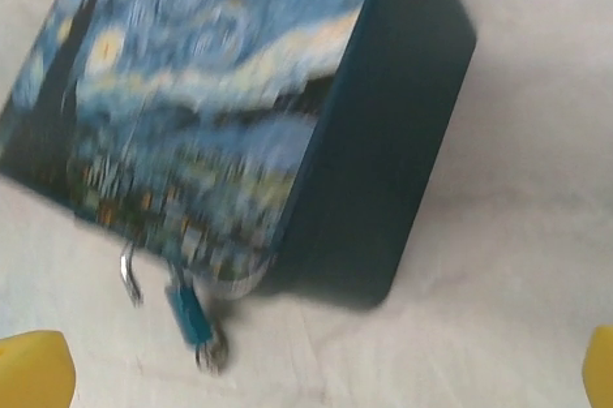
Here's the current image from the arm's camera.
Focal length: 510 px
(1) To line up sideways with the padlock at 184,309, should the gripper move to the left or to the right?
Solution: left
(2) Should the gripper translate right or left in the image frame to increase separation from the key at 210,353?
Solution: right
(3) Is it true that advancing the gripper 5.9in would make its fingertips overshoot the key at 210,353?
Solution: yes
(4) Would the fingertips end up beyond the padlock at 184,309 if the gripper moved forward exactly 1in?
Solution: no
